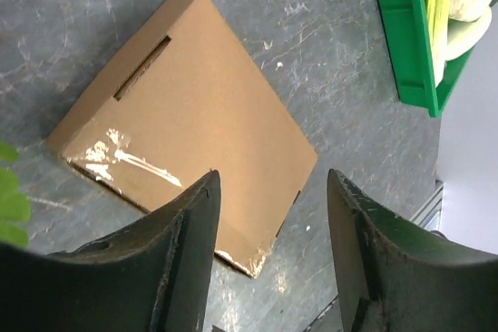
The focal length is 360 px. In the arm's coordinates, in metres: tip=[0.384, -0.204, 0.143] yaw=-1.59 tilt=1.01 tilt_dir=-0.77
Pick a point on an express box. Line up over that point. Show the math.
Express box: pixel (186, 123)
Spot straight below the gripper: (150, 143)
Error right in the image ≈ 0.027 m
Error up in the image ≈ 0.009 m
Image right, in the arm's axes = (cos(yaw), sin(yaw)) = (cos(-1.59), sin(-1.59)) = (-0.019, -1.000)
Image up, in the arm's axes = (-sin(yaw), cos(yaw)) = (1.000, -0.019)
Move = error right · image right + error up · image up = 0.027 · (-0.019, -1.000) + 0.009 · (1.000, -0.019) = (0.008, -0.027) m
Target = tip + move = (0.384, -0.204) + (0.008, -0.027) = (0.392, -0.231) m
Length of the move = √(0.008² + (-0.027)²) = 0.028 m
Lined up before moving (within 0.02 m)? 0.028 ≥ 0.02, so no
